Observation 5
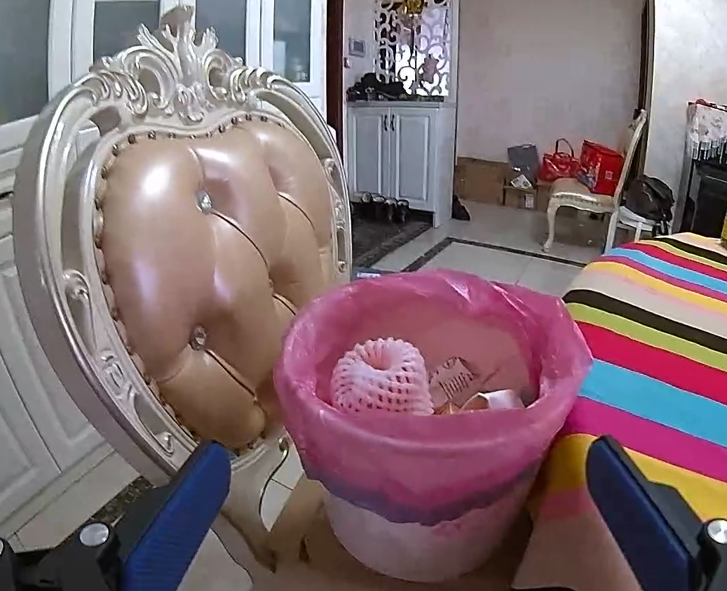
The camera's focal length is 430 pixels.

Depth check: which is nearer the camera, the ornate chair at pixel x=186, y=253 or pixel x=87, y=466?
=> The ornate chair at pixel x=186, y=253.
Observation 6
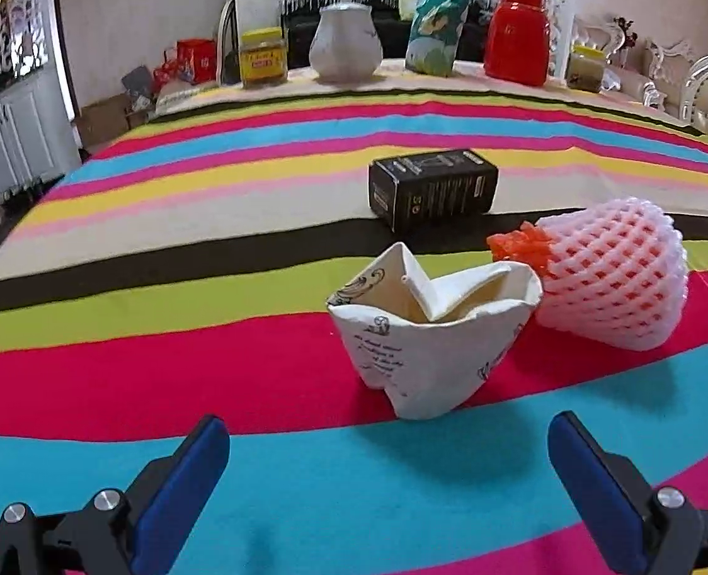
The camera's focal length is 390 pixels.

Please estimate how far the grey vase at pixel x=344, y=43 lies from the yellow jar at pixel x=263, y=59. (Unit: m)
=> 0.149m.
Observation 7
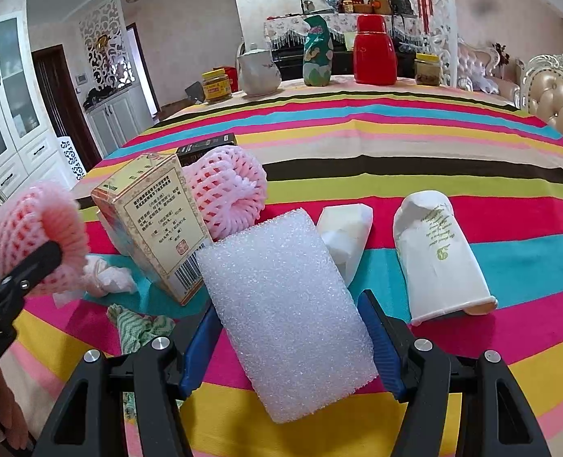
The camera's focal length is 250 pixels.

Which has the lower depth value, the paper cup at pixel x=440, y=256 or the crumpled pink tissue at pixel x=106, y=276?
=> The paper cup.
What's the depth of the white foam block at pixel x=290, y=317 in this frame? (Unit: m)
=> 0.094m.
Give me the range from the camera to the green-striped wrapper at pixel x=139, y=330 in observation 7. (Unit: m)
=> 0.123m.
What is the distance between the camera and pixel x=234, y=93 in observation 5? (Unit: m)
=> 0.506m.
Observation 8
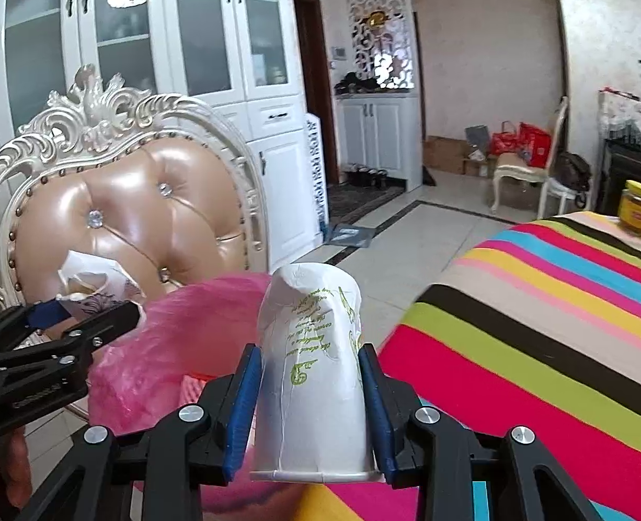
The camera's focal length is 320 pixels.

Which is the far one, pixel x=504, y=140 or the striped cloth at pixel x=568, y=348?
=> Pixel x=504, y=140.
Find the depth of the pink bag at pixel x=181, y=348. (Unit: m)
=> 0.338m.
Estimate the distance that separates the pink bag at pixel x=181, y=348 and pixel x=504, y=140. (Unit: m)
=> 3.550m.
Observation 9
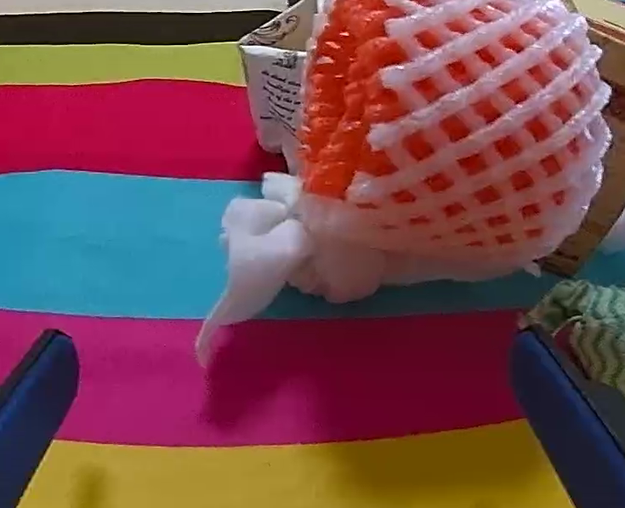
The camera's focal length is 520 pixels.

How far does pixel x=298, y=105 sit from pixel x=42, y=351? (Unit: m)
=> 0.124m.
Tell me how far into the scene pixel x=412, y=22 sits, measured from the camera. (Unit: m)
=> 0.104m.
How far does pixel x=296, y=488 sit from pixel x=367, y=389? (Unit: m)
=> 0.038m.
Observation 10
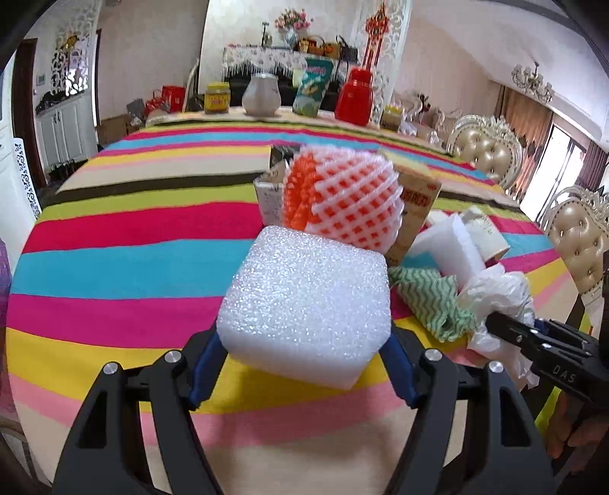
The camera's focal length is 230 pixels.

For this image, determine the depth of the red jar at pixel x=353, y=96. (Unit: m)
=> 0.723m.
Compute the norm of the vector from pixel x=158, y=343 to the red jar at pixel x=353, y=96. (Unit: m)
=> 0.914m.
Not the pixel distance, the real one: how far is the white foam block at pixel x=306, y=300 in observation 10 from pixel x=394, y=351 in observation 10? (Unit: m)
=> 0.041m.
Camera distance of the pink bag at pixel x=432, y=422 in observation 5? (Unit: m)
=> 0.238m.
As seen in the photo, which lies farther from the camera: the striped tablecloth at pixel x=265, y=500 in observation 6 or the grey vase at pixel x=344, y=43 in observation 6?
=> The grey vase.
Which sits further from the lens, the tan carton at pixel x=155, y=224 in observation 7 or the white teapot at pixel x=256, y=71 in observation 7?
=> The white teapot.
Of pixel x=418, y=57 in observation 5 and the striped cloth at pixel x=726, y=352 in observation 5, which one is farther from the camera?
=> Pixel x=418, y=57 in observation 5.
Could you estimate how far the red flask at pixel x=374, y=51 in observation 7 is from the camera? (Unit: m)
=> 0.563m.
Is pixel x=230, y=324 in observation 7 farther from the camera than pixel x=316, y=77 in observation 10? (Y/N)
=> N.
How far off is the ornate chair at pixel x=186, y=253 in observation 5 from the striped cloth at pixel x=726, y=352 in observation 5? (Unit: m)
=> 0.573m.
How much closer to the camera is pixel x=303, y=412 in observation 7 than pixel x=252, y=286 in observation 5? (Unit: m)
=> 0.358m.
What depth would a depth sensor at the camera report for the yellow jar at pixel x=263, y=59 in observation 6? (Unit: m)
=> 0.591m.
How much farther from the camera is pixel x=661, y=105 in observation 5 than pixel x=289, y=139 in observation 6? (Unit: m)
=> 1.670m.
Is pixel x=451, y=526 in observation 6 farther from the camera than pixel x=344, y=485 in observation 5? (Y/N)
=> N.
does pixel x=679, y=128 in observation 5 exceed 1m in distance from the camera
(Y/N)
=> Y.
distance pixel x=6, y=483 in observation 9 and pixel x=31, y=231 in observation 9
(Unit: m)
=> 0.117m.
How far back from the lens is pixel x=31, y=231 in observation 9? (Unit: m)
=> 0.171m.
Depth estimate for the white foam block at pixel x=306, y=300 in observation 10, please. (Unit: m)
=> 0.090m.
